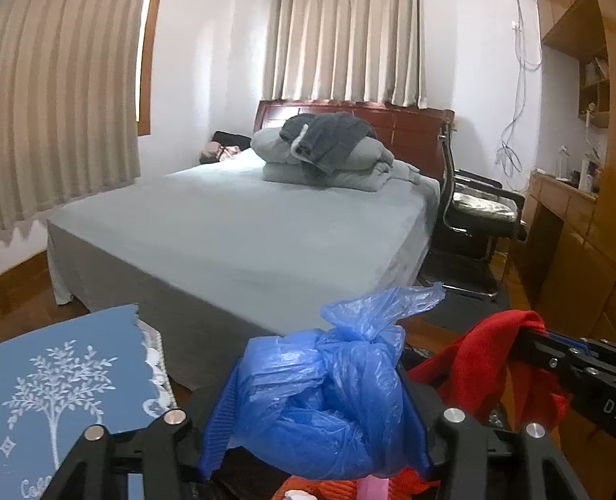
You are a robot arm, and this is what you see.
Work out how far the red cloth @ column 485, row 364 is from point column 138, row 328.
44.3cm

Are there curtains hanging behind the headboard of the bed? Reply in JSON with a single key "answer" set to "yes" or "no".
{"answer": "yes"}

The red cloth @ column 485, row 364 is how far from the camera?
14.6cm

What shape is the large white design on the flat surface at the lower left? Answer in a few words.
A branching tree

Depth of the grey bed @ column 242, row 226 from the viewer?
90.5cm

what is distance of the black chair @ column 475, row 217 to the camera
132.0cm

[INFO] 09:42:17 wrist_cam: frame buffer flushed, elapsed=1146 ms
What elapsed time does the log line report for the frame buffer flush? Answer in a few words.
1146 ms

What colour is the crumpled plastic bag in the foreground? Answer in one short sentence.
The plastic bag is blue.

